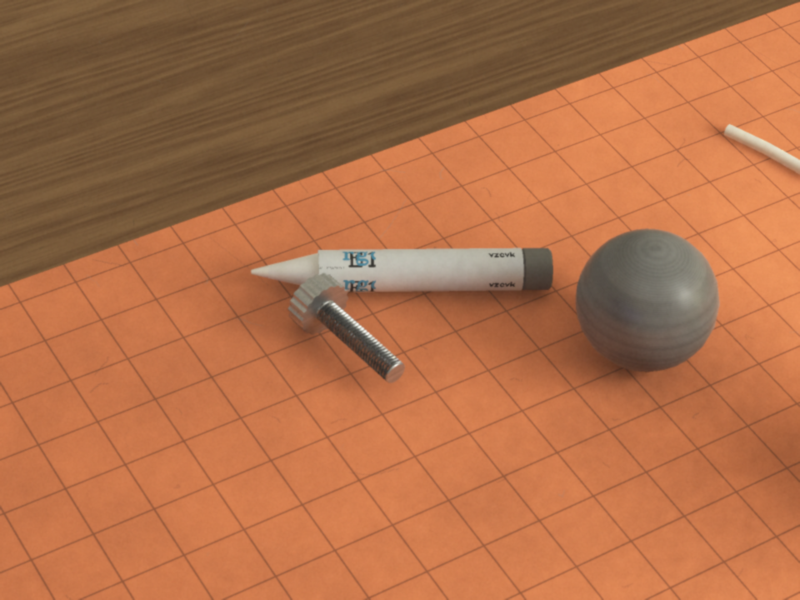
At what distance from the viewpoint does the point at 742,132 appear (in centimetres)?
93.1

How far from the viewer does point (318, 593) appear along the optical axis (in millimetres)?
745

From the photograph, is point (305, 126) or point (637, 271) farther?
point (305, 126)

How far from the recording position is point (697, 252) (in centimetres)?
80.8

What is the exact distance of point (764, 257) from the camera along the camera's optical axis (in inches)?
34.72

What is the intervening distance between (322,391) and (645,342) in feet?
0.420

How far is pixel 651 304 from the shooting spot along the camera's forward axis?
79.1 centimetres

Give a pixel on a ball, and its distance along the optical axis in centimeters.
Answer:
(647, 300), 79.1 centimeters

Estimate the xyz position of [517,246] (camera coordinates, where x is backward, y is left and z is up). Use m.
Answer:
(-0.880, -0.050, 0.023)

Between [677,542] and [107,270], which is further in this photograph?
[107,270]

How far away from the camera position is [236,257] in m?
0.867

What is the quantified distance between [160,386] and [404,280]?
0.110m

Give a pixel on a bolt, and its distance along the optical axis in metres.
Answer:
(328, 312), 0.824 metres

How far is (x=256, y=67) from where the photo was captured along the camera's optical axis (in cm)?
195.6

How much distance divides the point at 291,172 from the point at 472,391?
1.052 m

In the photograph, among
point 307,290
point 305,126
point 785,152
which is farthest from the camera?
point 305,126

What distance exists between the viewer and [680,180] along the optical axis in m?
0.914

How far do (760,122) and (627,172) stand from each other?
74mm

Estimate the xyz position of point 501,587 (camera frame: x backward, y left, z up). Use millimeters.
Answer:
(-751, -37, -105)
